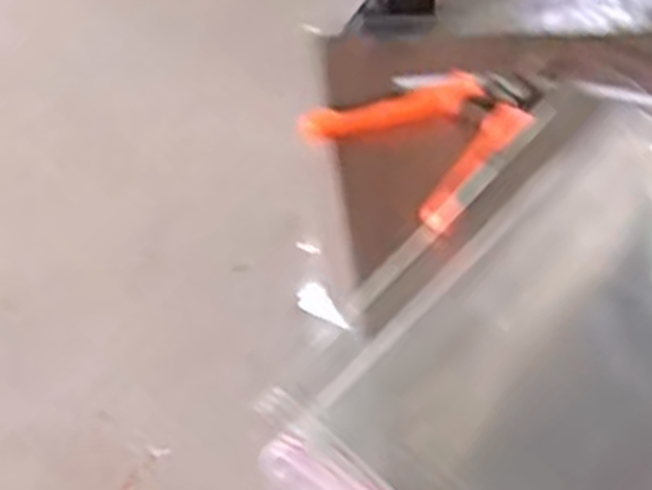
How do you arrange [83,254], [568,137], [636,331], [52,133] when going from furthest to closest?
[52,133]
[83,254]
[568,137]
[636,331]

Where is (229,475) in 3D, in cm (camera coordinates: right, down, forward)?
(-12.1, 29.2, 133.5)

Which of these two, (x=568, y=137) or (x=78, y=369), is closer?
(x=568, y=137)

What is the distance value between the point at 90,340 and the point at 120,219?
0.802ft

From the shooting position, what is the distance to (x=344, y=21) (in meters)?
2.106

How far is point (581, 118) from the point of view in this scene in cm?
69.6

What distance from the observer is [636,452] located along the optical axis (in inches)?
20.74

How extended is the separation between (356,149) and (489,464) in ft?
0.872

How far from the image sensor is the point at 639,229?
60.9cm

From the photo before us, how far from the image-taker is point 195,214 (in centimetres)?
166.3

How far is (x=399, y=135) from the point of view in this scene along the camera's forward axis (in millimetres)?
720

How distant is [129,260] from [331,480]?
113.2 cm

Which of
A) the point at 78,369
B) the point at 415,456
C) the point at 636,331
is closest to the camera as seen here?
the point at 415,456

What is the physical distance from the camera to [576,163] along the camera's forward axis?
0.661 m

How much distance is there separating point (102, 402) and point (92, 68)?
2.487 feet

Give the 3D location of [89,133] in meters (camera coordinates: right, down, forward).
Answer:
(-0.402, -0.190, 1.827)

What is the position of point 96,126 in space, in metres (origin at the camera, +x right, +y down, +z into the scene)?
(-0.392, -0.204, 1.838)

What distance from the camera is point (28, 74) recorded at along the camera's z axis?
194.1 centimetres

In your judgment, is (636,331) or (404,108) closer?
(636,331)

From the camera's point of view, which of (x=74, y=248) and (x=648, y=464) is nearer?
(x=648, y=464)

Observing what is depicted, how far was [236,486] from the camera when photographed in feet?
4.317

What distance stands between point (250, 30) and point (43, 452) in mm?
987

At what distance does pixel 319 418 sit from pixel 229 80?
1.460m
